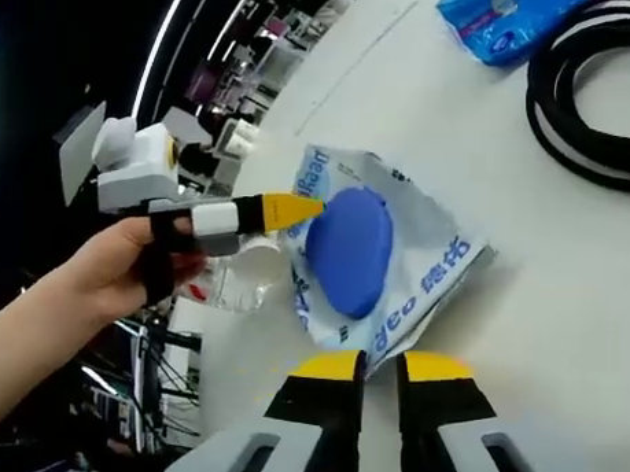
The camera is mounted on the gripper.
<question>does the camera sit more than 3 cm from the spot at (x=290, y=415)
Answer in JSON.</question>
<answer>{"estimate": true}</answer>
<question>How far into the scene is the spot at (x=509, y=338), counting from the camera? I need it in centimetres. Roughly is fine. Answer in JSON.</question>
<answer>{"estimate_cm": 9}</answer>
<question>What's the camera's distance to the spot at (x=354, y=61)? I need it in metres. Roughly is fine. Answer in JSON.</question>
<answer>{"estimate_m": 0.38}</answer>
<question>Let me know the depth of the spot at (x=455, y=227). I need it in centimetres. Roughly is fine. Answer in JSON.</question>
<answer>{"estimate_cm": 12}</answer>
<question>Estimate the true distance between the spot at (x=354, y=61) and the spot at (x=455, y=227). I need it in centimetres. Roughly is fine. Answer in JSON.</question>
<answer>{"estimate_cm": 37}</answer>
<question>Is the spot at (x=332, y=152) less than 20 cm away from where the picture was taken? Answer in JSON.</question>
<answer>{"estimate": false}</answer>
